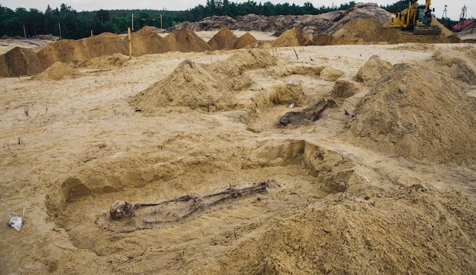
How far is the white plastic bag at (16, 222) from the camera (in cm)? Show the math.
Edges: (21, 216), (15, 230)
Actual span ≈ 15.1 cm
Span in pixels = √((21 − 15)² + (230 − 216)²) = 15 px
Focal length ≈ 330 px
Distance = focal length × actual span ÷ span in pixels = 330 × 15.1 ÷ 15 = 332.2 cm
